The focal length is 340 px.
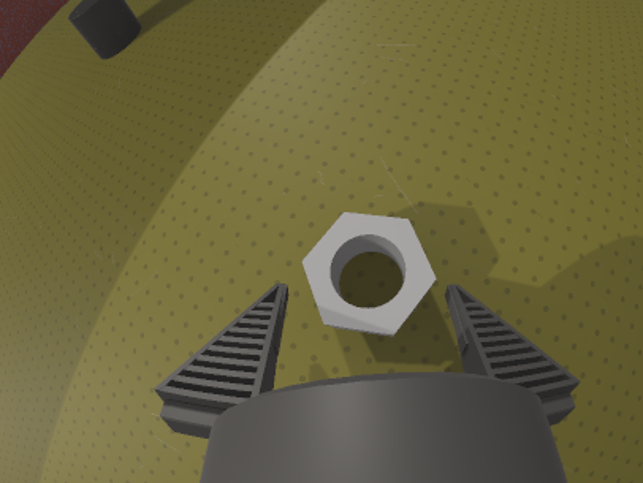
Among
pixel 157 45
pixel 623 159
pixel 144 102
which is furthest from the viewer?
pixel 157 45

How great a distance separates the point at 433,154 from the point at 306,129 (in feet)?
0.199

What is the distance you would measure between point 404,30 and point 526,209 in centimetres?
12.6

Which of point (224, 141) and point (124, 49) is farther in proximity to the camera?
point (124, 49)

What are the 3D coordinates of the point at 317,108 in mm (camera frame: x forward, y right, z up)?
(157, -2, 66)

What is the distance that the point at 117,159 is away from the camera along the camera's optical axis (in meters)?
0.177

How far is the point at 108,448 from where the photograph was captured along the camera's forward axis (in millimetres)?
123

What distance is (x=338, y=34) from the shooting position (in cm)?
17.4

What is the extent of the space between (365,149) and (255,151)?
0.053 m

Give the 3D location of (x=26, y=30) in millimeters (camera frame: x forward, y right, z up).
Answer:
(331, -516, 343)

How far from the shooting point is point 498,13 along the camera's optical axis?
16.0cm

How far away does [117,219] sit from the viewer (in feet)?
0.530

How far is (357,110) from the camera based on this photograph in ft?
0.499

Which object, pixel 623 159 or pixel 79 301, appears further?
pixel 79 301

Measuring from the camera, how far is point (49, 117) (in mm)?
222

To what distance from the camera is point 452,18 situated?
0.164 meters
